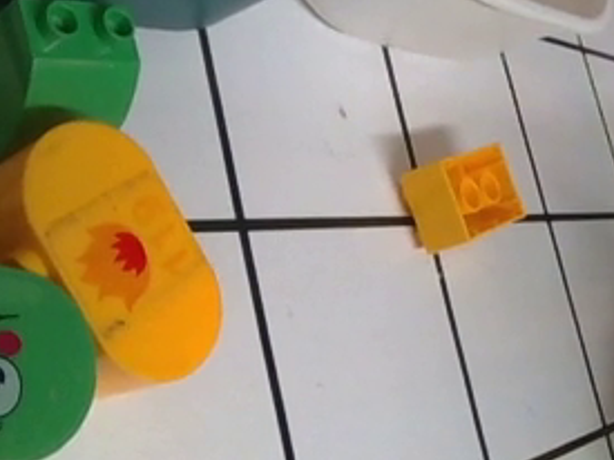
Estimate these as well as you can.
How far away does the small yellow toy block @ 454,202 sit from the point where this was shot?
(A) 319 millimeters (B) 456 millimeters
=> (A)
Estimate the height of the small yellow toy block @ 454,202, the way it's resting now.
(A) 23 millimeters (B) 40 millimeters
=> (A)
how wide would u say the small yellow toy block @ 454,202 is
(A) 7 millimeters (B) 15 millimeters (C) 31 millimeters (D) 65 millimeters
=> (C)
